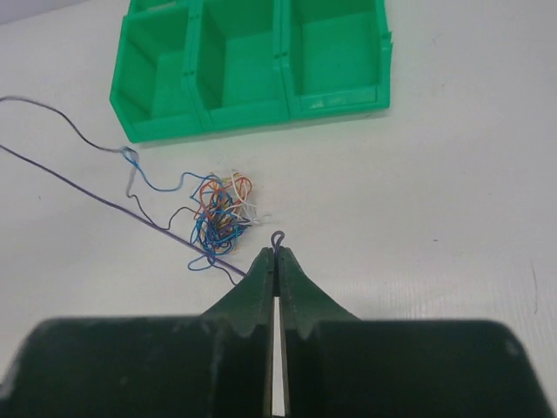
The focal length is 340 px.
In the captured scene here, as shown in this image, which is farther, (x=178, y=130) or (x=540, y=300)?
(x=178, y=130)

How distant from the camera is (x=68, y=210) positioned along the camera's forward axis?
0.516 meters

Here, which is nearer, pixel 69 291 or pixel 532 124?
pixel 532 124

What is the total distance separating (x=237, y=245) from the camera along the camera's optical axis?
42.2cm

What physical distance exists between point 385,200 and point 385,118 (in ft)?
0.354

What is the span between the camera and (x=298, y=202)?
16.44 inches

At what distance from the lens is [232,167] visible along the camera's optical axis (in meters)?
0.459

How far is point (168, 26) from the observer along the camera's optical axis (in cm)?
50.1

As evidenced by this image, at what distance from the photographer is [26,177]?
0.564 m

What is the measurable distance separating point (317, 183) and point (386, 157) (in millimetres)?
88

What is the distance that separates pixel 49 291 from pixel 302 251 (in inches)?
14.59

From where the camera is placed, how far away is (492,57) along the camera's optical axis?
16.02 inches

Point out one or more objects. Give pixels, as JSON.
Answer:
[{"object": "dark strand", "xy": [106, 203]}]

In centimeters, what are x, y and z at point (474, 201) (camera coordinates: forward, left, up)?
(36.2, -21.0, 1.3)

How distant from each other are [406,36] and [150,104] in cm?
38.2

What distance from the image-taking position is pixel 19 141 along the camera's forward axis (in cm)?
59.8

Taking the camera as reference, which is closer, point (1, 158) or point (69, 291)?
point (69, 291)

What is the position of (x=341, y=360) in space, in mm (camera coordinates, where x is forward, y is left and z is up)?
(31, -6, -13)
